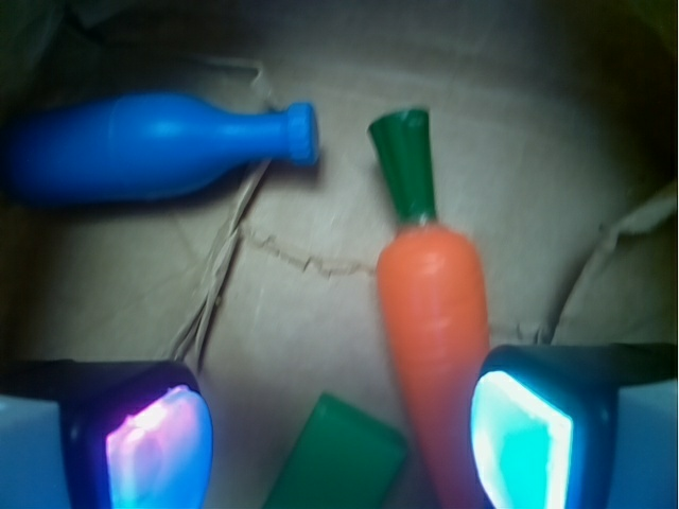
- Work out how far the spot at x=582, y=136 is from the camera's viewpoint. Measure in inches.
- 4.3 in.
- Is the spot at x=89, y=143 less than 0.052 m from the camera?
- No.
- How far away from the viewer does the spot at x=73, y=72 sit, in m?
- It's 0.134 m away.
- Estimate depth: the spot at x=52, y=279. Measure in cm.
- Close to 12.8 cm.
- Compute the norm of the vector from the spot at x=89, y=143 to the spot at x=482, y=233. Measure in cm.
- It's about 12.5 cm.
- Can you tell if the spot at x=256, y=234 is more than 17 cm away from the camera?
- No.
